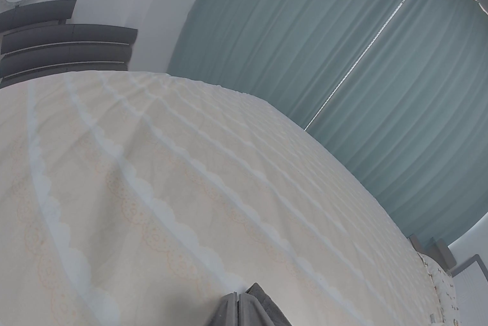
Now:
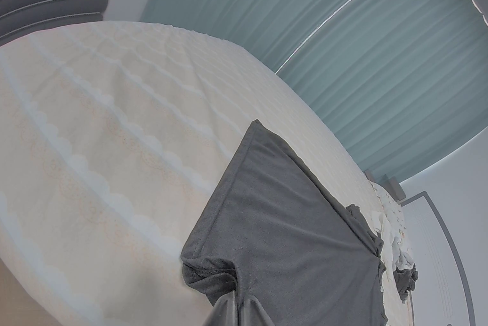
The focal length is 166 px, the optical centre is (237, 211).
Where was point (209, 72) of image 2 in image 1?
[171, 154]
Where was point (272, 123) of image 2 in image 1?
[307, 268]
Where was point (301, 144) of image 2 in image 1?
[357, 284]
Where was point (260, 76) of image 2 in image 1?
[288, 139]
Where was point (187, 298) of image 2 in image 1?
out of view
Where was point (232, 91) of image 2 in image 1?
[215, 198]
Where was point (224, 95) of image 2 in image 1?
[178, 230]
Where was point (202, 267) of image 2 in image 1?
out of view
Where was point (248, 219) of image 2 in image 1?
out of view
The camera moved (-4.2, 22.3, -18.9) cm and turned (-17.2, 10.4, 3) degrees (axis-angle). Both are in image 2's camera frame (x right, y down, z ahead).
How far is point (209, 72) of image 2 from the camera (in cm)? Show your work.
Match in image 1: (171, 154)
Lens distortion: too large to triangulate
Estimated depth: about 32.5 cm
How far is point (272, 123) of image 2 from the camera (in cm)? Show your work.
Match in image 1: (307, 268)
Lens distortion: too large to triangulate
Estimated depth: about 38.1 cm
